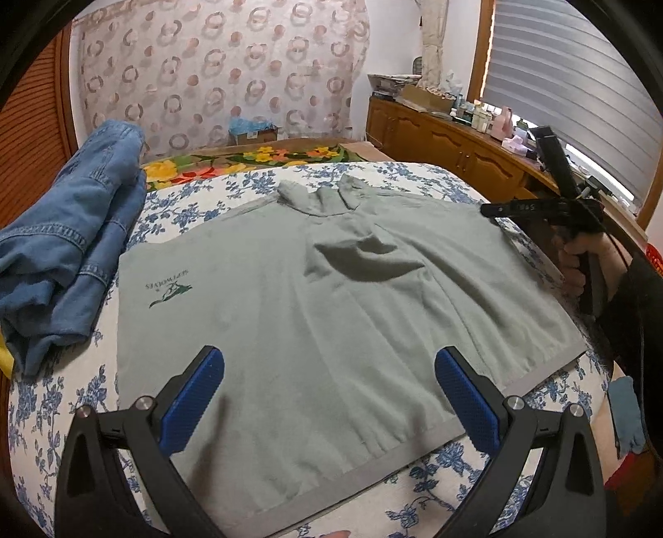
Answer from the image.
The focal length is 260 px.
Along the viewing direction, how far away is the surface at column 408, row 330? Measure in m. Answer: 0.173 metres.
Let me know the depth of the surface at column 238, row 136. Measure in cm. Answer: 150.6 centimetres.
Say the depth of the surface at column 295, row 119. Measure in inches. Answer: 68.4 inches.
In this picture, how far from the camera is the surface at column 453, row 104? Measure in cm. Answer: 136.6 centimetres.
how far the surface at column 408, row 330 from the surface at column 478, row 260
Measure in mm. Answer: 133 millimetres.
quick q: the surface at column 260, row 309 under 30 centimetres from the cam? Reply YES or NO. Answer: YES.
